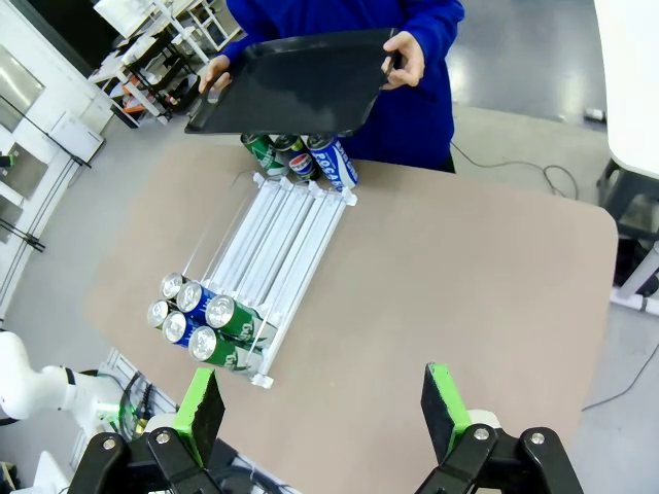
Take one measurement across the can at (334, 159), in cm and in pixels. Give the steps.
True span ~ 4.8 cm
Edges: (321, 167), (345, 154)
Span in pixels = sqrt((345 - 321)**2 + (167 - 154)**2) = 27 px
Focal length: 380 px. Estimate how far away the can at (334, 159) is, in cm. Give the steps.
Distance from the camera = focal length * true span / span in pixels = 380 * 4.8 / 27 = 67.6 cm
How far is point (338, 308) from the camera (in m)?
0.619
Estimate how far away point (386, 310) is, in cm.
58.6
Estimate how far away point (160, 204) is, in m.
0.955
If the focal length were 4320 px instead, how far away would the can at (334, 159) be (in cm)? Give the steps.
Distance from the camera = focal length * true span / span in pixels = 4320 * 4.8 / 27 = 768.0 cm
